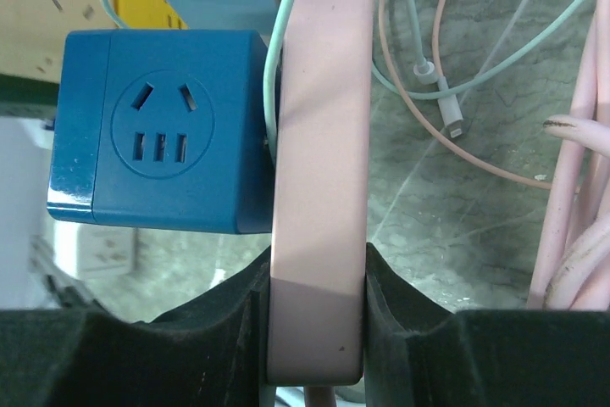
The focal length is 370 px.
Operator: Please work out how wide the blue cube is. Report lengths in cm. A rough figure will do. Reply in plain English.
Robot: 6 cm
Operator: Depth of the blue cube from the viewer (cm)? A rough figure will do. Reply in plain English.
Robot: Maybe 10 cm.
